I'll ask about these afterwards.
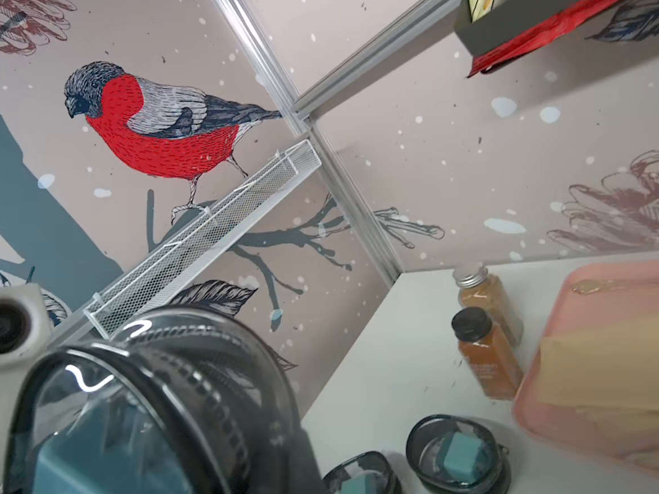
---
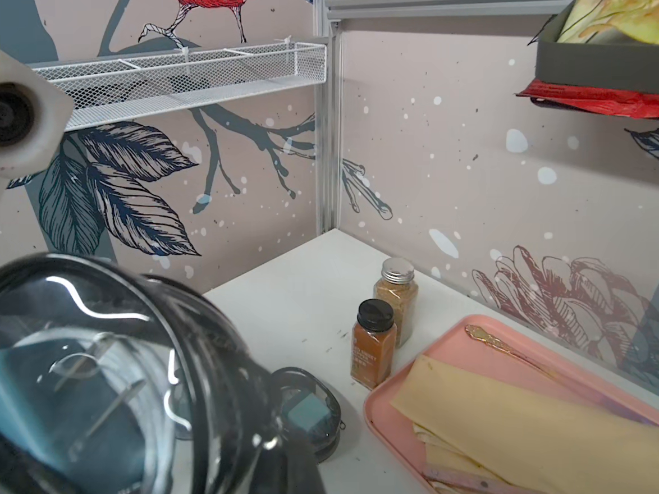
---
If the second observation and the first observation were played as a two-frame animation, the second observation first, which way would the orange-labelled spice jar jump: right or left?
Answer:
right
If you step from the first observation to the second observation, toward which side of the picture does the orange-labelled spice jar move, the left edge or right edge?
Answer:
left edge
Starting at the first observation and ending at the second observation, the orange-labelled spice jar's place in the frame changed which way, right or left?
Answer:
left
